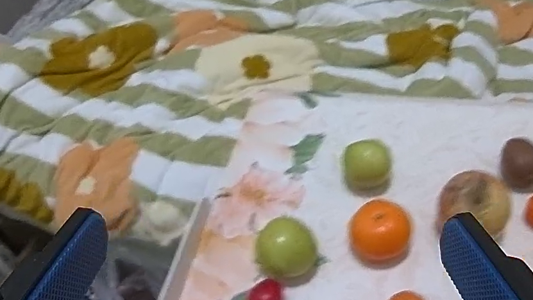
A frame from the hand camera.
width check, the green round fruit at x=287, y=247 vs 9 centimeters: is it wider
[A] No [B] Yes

[A] No

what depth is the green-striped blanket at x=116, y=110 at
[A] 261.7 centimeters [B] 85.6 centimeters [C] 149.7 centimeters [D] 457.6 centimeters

[B] 85.6 centimeters

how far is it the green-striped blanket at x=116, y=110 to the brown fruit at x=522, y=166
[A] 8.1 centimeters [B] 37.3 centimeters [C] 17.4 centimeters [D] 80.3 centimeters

[D] 80.3 centimeters

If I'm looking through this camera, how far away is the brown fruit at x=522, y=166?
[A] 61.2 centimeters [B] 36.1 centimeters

[B] 36.1 centimeters

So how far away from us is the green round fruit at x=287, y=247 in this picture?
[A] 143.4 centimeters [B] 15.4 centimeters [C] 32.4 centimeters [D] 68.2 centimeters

[C] 32.4 centimeters

